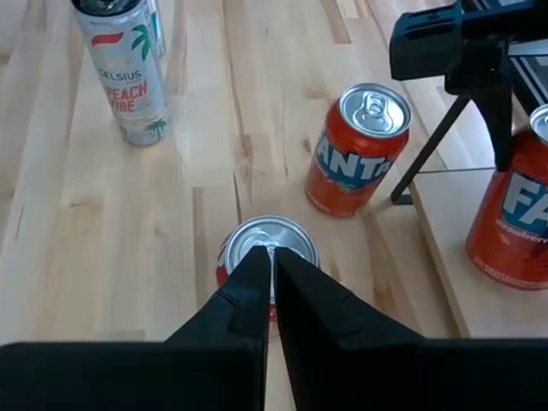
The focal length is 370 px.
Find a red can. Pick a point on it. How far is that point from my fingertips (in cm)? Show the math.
Where the fingertips would meet: at (279, 266), depth ≈ 10.9 cm
Red can: at (363, 140), depth ≈ 26.8 cm
Forward = object depth − fingertip depth = 26.8 − 10.9 = 15.9 cm
Right of the fingertips ≈ 7.6 cm
Down from the fingertips ≈ -6.3 cm
Distance = √(forward² + right² + down²) = √(15.9² + 7.6² + (-6.3)²) = 18.7 cm
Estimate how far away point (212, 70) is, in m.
0.464
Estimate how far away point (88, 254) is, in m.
0.341
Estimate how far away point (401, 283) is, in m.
0.337
